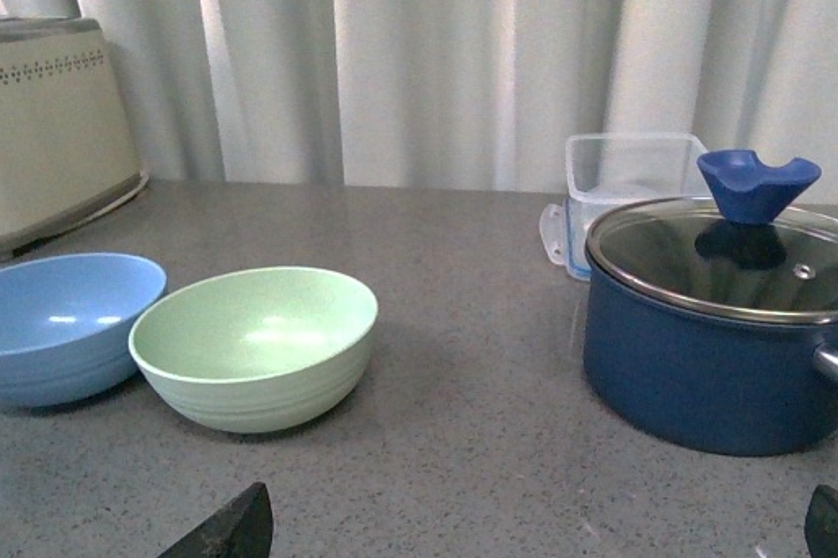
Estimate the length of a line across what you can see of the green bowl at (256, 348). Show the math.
Actual size ≈ 12.5 cm
Edges: (129, 349), (370, 349)
Size in the image = 370 - 129 = 241 px
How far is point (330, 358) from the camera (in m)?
0.327
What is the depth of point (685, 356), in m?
0.325
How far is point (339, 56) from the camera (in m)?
0.700
